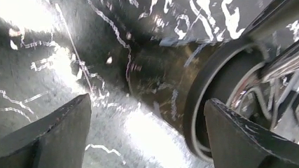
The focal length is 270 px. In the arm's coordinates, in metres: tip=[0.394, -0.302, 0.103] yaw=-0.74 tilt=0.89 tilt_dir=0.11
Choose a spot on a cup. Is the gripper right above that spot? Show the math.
Cup: pixel (170, 76)
Spot straight below the gripper: (79, 70)
Gap right in the image ≈ 0.038 m
Gap up in the image ≈ 0.003 m
Image right, in the arm's axes = (cos(yaw), sin(yaw)) = (cos(-0.74), sin(-0.74)) = (0.738, -0.674)
Image up, in the arm's axes = (-sin(yaw), cos(yaw)) = (0.674, 0.738)
Move = gap right × image right + gap up × image up = 0.038 × (0.738, -0.674) + 0.003 × (0.674, 0.738) = (0.030, -0.023) m
Target = tip + move = (0.394, -0.302) + (0.030, -0.023) = (0.424, -0.325) m
Length of the move = √(0.030² + (-0.023)²) = 0.038 m
Lined up (within 0.02 m)? 0.038 ≥ 0.02, so no
